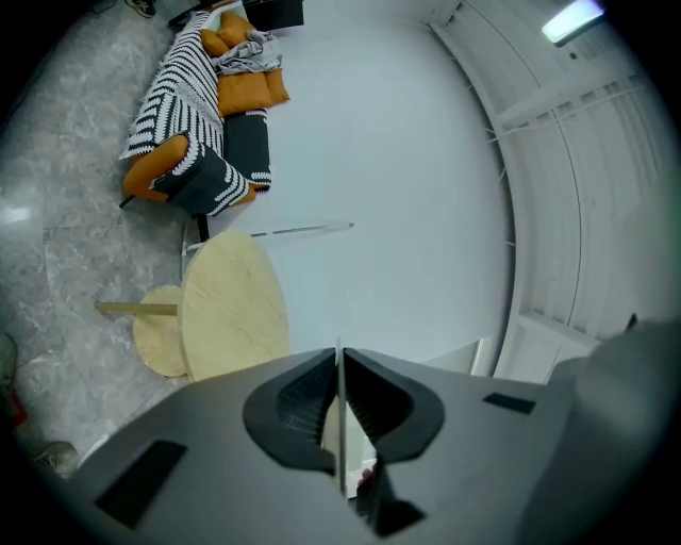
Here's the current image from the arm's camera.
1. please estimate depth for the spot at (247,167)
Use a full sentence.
The picture puts the spot at (247,167) at a depth of 787 mm.
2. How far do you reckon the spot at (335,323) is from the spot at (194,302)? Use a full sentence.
Taking depth into account, the spot at (335,323) and the spot at (194,302) are 968 mm apart.
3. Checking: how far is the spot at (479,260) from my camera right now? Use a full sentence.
From the lens, the spot at (479,260) is about 1091 mm away.
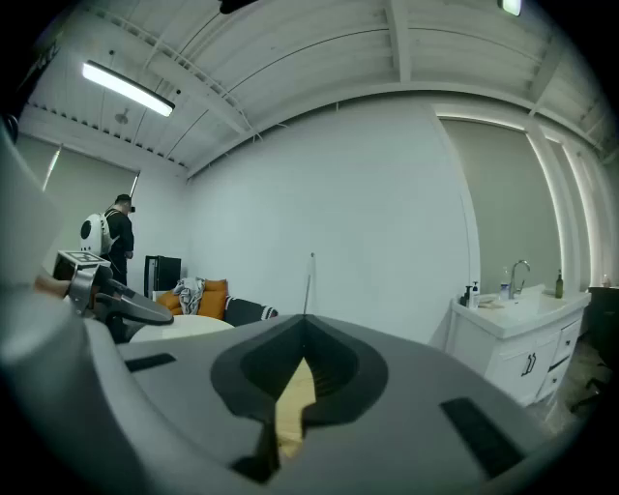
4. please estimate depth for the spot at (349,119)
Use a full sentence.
The picture puts the spot at (349,119) at a depth of 1110 mm.
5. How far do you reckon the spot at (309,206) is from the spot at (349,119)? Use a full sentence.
Taking depth into account, the spot at (309,206) and the spot at (349,119) are 966 mm apart.
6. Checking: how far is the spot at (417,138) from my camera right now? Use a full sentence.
From the lens, the spot at (417,138) is about 858 mm away.
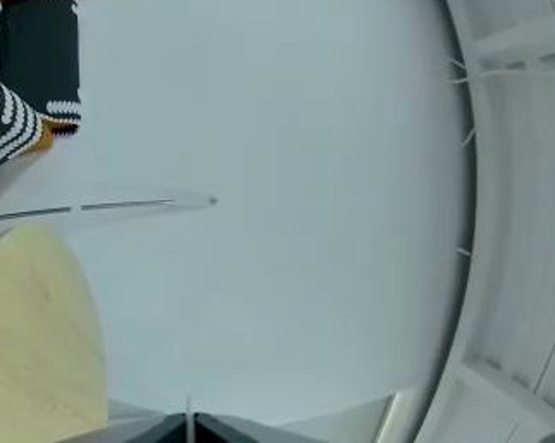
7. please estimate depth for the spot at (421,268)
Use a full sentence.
The picture puts the spot at (421,268) at a depth of 1455 mm.
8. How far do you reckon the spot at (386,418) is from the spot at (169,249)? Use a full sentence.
Taking depth into account, the spot at (386,418) and the spot at (169,249) are 2054 mm apart.
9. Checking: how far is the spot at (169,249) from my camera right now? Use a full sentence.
From the lens, the spot at (169,249) is about 930 mm away.
